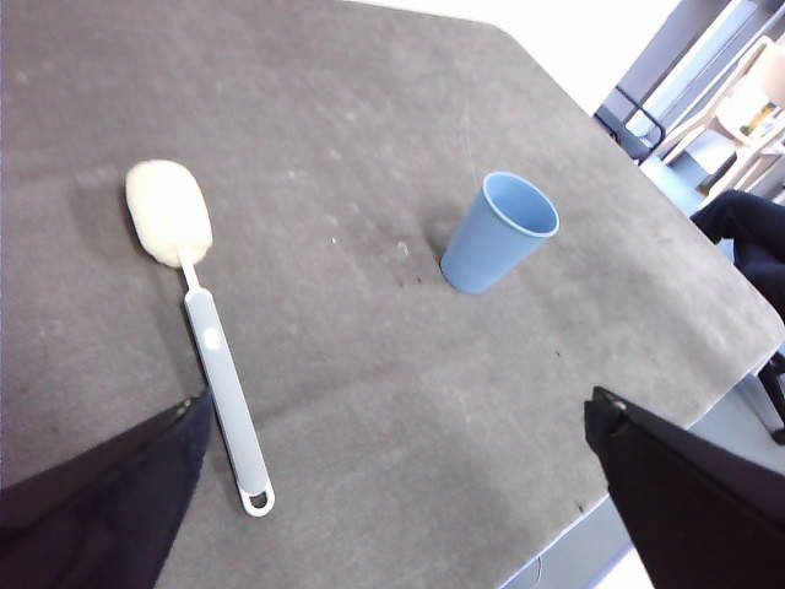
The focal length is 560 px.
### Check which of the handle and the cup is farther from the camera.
The cup

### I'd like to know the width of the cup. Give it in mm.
67 mm

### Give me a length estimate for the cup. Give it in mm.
120 mm

